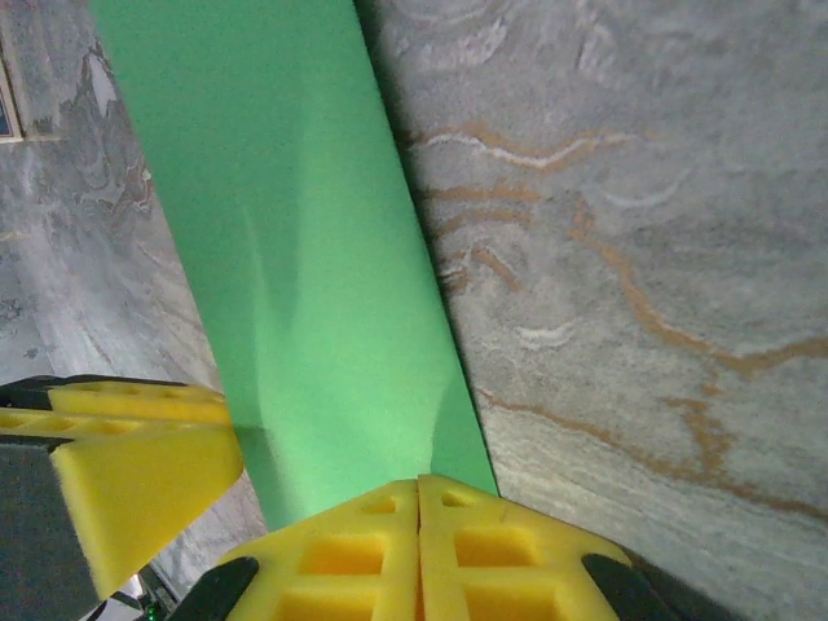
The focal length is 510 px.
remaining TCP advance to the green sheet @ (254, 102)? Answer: I'd say 24 mm.
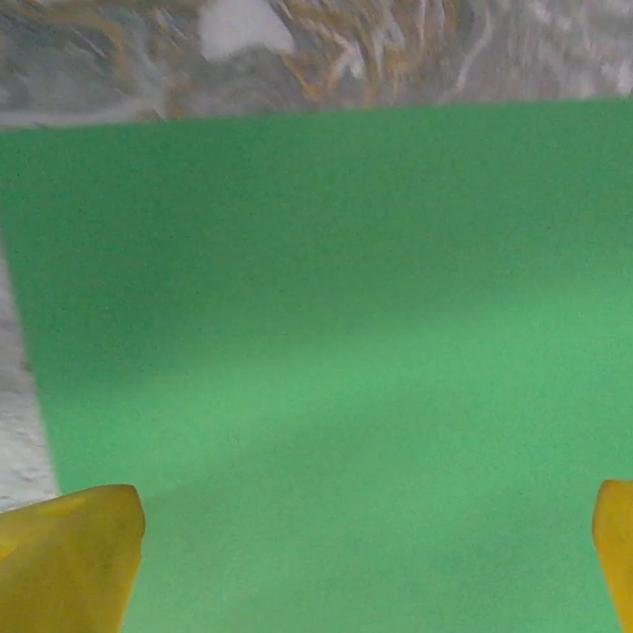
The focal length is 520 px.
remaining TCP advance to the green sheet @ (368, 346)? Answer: I'd say 58 mm.
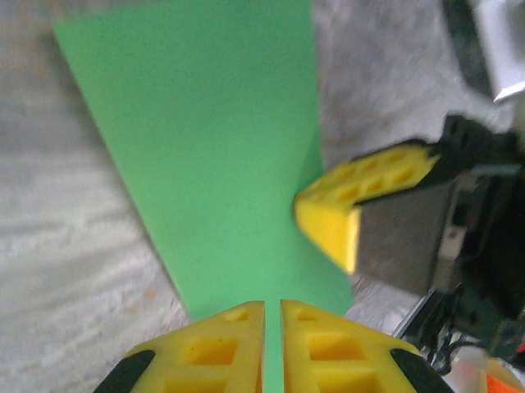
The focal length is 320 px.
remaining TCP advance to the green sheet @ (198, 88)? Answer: I'd say 54 mm.
